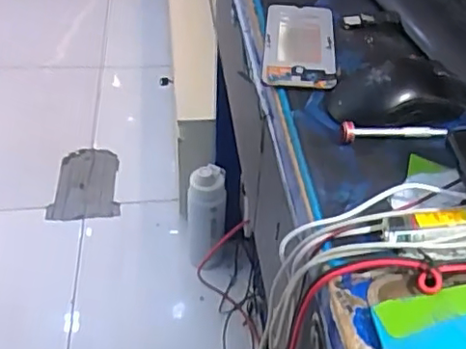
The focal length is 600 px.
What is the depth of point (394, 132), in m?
0.49
